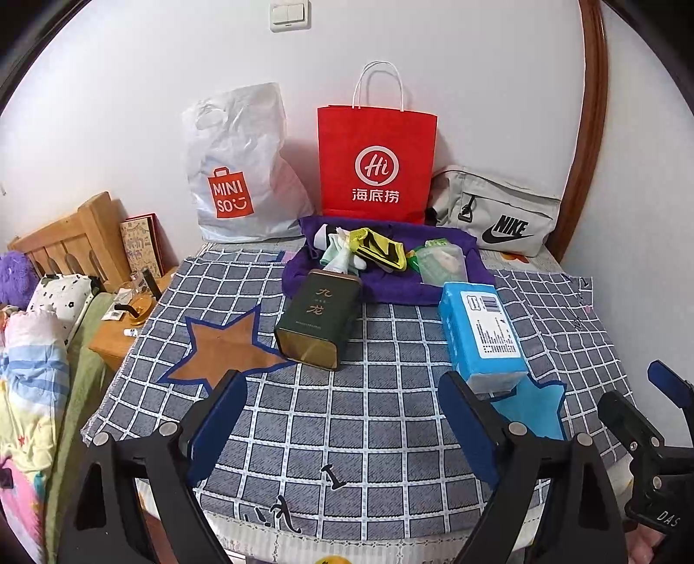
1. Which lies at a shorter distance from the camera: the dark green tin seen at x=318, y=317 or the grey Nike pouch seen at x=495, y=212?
I'd say the dark green tin.
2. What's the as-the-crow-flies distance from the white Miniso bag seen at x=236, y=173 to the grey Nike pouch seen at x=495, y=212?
Just about 52.8 centimetres.
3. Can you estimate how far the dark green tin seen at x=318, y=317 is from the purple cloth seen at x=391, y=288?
I'd say 14.0 centimetres.
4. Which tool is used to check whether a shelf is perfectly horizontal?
A spirit level
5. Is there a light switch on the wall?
Yes, there is a white switch near the top of the wall.
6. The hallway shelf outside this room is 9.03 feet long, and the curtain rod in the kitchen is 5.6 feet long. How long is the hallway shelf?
9.03 feet
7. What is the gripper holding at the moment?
Nothing
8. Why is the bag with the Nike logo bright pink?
The bag with the Nike logo isn't pink; it is an off-white or light grey colour.
